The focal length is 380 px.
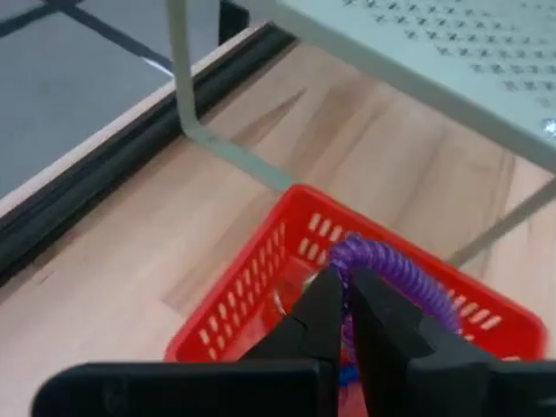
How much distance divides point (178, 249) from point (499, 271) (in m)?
0.228

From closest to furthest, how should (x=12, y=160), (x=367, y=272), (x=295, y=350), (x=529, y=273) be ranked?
(x=295, y=350) < (x=367, y=272) < (x=529, y=273) < (x=12, y=160)

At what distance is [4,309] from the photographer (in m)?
0.205

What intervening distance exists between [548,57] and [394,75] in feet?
0.296

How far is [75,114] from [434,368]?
1555 millimetres

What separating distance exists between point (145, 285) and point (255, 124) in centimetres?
15.4

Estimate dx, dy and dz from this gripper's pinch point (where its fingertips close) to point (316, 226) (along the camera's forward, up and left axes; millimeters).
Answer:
(113, 9, -3)

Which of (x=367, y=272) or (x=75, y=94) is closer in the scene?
(x=367, y=272)

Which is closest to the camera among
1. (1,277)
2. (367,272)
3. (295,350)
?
(295,350)

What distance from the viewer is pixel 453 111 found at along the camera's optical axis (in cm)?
14.8

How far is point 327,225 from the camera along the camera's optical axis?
0.217 m

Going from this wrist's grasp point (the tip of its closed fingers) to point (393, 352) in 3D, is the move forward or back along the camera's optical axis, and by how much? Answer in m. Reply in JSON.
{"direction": "back", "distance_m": 0.045}

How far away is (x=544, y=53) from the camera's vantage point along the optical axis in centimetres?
17.4

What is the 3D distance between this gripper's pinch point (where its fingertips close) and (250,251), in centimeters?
8.8

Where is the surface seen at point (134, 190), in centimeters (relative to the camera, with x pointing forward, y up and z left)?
(25.8, 1.2, 9.4)

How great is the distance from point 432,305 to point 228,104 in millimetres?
246

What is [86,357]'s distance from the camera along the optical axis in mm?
198

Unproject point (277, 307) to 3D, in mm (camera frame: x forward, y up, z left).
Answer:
(221, -58, 0)

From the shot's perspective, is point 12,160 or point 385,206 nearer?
point 385,206

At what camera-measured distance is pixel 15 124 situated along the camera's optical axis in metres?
1.310

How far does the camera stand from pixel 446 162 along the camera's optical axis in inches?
12.59

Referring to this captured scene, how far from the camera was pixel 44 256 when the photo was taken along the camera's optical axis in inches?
8.82

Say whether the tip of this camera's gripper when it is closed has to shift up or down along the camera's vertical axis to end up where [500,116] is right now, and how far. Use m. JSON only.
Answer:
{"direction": "up", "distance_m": 0.056}

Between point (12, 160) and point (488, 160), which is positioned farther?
point (12, 160)

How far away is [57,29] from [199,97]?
1.676 m

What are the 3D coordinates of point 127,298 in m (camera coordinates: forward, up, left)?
(0.217, -0.050, 0.083)

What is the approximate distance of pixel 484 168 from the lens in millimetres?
324
